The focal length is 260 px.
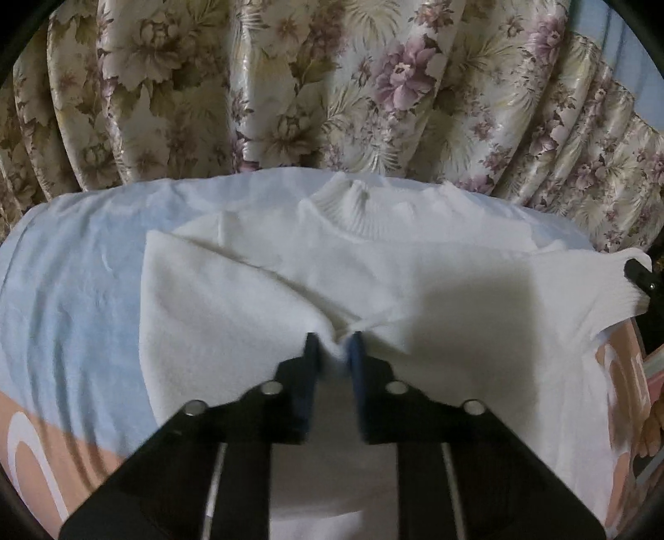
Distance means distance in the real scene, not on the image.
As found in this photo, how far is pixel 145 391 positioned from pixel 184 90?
44.9cm

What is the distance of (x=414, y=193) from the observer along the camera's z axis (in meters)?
0.24

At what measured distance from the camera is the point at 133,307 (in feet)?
0.42

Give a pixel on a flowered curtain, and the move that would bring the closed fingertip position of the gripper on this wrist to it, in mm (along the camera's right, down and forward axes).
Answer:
(249, 83), offset (-120, -310, 152)

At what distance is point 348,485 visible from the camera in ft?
0.30

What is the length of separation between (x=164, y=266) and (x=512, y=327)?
0.802ft

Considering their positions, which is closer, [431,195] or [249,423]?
[249,423]

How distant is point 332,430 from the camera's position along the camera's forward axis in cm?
10.9

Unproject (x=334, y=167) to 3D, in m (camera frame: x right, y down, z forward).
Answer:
(0.005, -0.208, 0.475)

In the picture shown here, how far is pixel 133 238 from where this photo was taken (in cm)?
16.0

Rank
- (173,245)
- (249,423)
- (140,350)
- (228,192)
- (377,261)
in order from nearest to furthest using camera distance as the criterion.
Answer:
(249,423), (140,350), (173,245), (377,261), (228,192)

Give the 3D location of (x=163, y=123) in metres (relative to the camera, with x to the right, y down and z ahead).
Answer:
(-0.277, -0.245, 0.298)

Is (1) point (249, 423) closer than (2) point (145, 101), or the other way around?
(1) point (249, 423)

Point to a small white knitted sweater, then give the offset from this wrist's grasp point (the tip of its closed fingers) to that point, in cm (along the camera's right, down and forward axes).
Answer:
[257, 291], offset (-3.9, -2.5, 0.2)

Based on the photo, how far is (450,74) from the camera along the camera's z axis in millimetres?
316

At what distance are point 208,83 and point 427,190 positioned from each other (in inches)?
16.04

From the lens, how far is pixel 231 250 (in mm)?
159

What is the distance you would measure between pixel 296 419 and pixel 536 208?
0.68 m

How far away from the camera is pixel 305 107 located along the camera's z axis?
38.2cm
